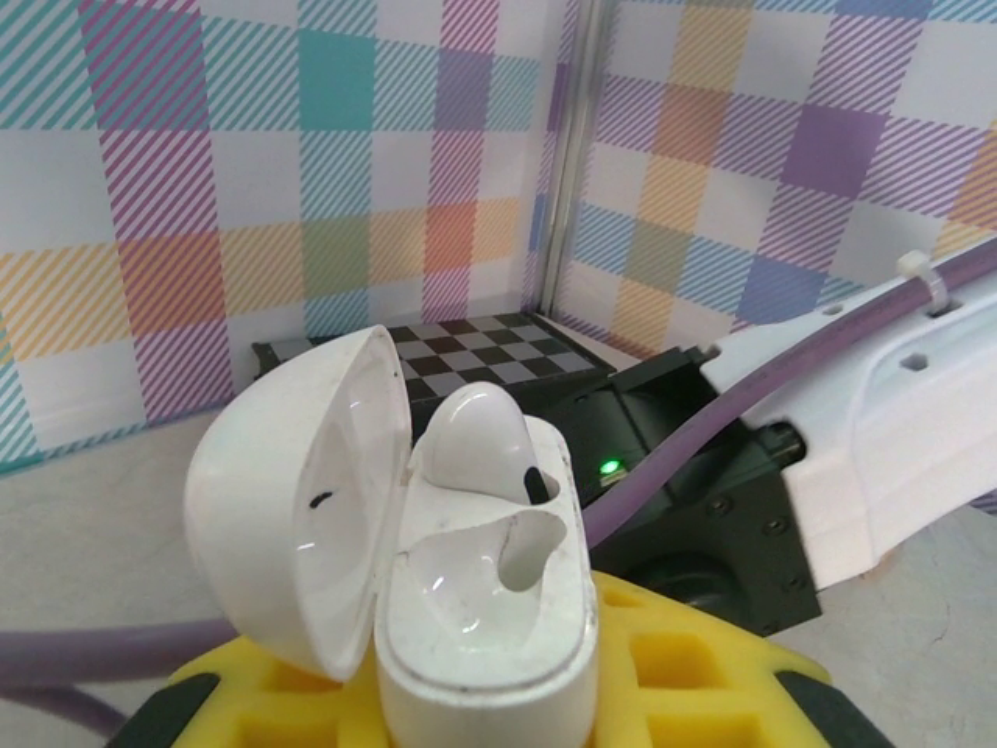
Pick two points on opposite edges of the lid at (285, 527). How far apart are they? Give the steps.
Actual size ≈ 3.3 cm
Edges: (252, 639), (344, 337)
Size in the image = √((344 - 252)² + (639 - 337)²) = 316 px
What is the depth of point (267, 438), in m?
0.054
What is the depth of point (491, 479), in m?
0.069
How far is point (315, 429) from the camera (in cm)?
5.5
